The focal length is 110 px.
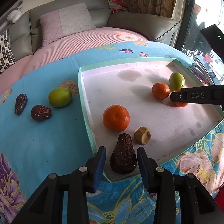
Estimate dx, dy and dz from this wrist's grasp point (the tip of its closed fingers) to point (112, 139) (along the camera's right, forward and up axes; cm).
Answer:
(-0.9, 2.8, 0.5)

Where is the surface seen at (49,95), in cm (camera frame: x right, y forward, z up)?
(-12.4, 18.3, 3.4)

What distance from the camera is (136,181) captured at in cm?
11.8

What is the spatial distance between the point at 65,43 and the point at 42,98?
0.402 meters

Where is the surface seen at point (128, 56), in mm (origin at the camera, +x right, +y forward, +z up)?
(51, 311, 182)

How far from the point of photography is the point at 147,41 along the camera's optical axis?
0.441 meters

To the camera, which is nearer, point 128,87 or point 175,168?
point 175,168

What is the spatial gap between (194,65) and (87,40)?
50.2 centimetres

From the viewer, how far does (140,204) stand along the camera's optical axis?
0.313ft

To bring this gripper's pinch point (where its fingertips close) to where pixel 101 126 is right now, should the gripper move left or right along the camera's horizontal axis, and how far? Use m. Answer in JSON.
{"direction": "left", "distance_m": 0.026}

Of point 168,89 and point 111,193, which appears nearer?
point 111,193

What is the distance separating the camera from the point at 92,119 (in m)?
0.177

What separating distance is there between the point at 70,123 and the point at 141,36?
0.631 metres

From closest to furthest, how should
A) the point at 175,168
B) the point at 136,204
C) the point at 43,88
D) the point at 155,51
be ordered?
the point at 136,204 < the point at 175,168 < the point at 43,88 < the point at 155,51

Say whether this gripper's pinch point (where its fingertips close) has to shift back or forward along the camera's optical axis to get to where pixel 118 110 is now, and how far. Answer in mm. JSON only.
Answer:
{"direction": "forward", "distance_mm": 19}

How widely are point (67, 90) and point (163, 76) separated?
0.236 metres

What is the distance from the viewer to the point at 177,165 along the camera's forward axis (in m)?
0.124

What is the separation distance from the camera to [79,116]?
0.183 metres

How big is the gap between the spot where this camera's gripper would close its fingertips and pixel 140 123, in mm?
63

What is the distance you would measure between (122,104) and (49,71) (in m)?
0.277

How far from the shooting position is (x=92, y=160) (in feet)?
0.304

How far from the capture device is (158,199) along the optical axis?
0.042 metres

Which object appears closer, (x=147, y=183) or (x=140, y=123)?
(x=147, y=183)

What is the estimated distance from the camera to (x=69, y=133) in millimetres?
164

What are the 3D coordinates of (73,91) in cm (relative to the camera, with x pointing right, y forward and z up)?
(-8.7, 22.5, 4.7)

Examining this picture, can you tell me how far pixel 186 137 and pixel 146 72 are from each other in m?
0.185

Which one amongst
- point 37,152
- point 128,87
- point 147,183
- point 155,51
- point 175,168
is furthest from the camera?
point 155,51
